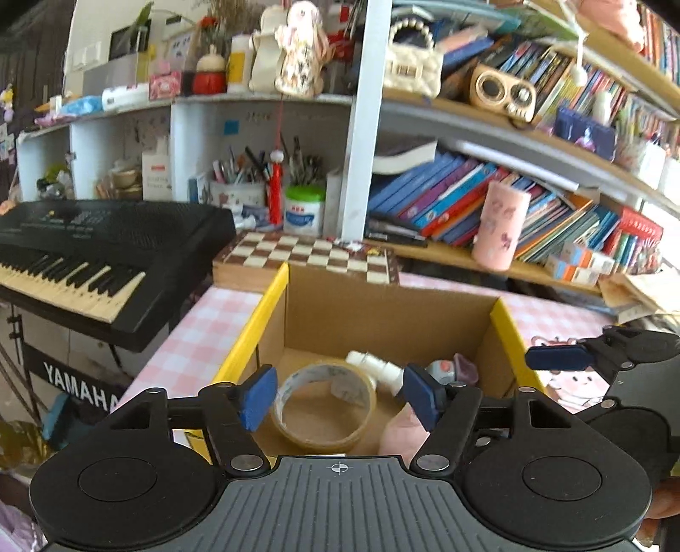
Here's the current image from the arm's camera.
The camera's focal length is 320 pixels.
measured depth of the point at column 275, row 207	56 cm
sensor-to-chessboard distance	50 cm
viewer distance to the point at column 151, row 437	6 cm
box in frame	1
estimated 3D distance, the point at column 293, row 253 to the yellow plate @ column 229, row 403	not in view
